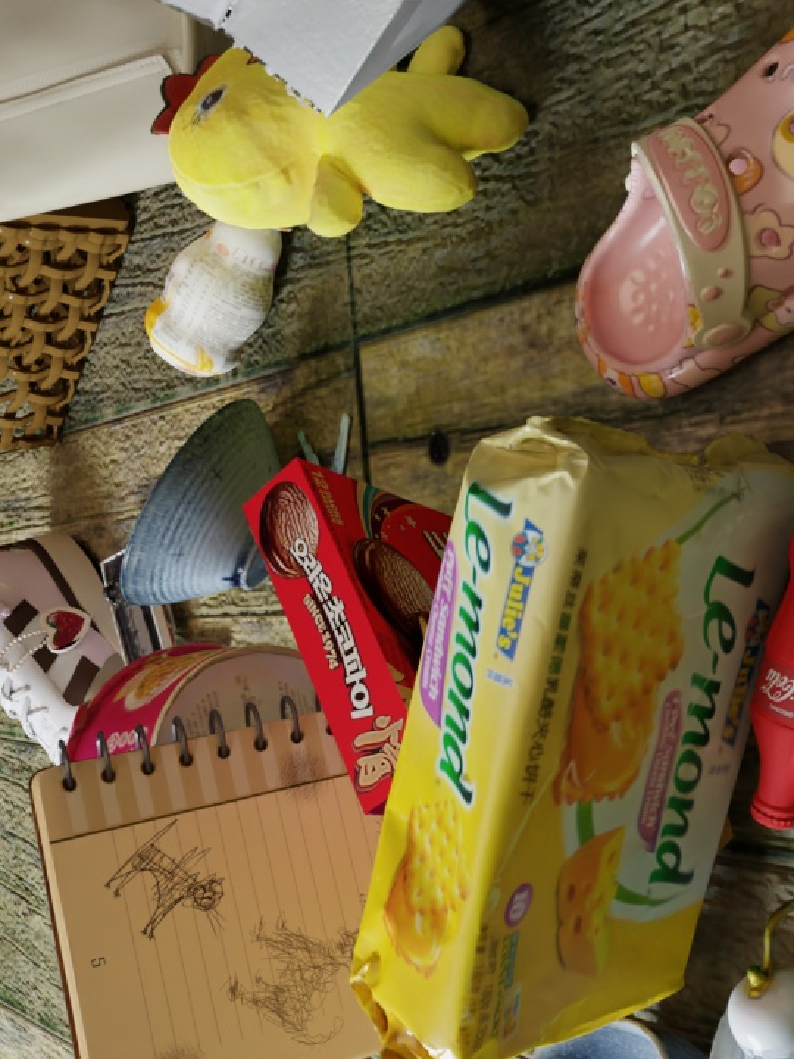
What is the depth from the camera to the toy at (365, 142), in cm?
67.0
